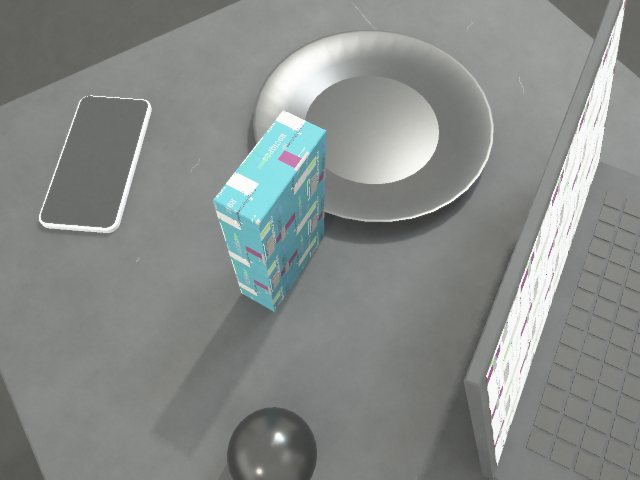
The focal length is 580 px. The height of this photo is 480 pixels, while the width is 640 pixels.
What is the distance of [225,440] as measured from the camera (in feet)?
1.531

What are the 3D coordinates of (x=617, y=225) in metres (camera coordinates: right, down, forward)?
(0.280, -0.014, 0.544)

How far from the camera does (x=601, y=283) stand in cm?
51.8

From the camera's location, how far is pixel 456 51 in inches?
25.96

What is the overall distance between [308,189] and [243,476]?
209 mm

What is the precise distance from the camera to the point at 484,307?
0.519m

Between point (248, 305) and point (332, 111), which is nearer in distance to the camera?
point (248, 305)

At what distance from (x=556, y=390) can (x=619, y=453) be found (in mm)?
63

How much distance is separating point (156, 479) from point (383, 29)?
0.526 metres

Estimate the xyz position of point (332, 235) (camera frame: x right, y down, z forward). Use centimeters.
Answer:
(1.2, -0.4, 55.2)

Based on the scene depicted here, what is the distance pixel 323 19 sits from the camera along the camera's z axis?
681 millimetres

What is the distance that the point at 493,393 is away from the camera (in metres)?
0.329

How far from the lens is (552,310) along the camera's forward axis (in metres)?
0.506

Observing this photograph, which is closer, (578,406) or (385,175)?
(578,406)

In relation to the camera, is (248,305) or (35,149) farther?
(35,149)

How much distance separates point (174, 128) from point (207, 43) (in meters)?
0.123

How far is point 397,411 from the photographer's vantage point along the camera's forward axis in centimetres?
47.8

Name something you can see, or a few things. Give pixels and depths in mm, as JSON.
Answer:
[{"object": "phone", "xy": [96, 165], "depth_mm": 576}, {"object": "ball", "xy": [272, 447], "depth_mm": 401}]
